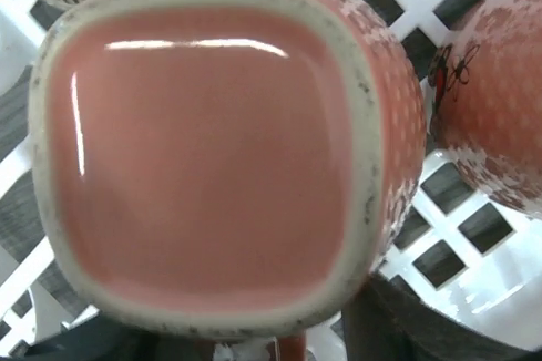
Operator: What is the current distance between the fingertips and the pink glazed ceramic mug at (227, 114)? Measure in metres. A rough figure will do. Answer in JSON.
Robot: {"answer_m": 0.09}
